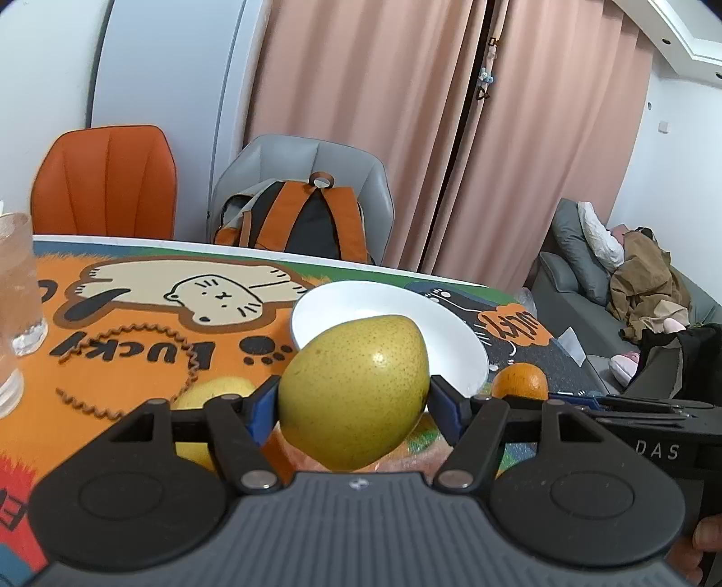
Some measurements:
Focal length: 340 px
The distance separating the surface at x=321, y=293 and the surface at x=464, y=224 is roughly 1.518 meters.
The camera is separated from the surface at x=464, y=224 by 1.699 meters.
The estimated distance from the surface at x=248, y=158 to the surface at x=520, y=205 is 1.552 meters.
